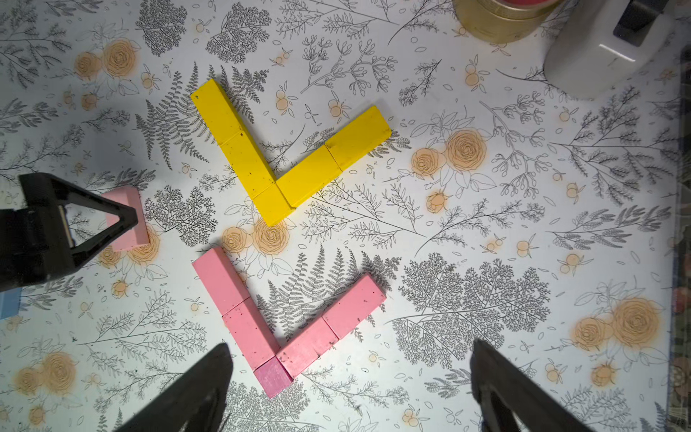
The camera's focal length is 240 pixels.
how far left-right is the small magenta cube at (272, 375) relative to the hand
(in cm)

Left 8.0 centimetres

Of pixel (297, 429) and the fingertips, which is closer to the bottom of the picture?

Pixel (297, 429)

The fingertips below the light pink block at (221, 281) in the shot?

Yes

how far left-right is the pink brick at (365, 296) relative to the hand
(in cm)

Right 1.5 centimetres

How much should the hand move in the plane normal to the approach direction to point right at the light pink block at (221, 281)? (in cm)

Left 13.3 centimetres, down 7.9 centimetres

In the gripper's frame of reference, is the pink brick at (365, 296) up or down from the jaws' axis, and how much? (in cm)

Down 8.3 centimetres

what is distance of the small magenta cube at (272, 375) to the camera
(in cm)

24.7 centimetres

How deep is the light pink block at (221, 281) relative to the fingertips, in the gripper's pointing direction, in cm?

13.3 centimetres

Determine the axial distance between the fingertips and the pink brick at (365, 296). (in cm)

12.0 centimetres

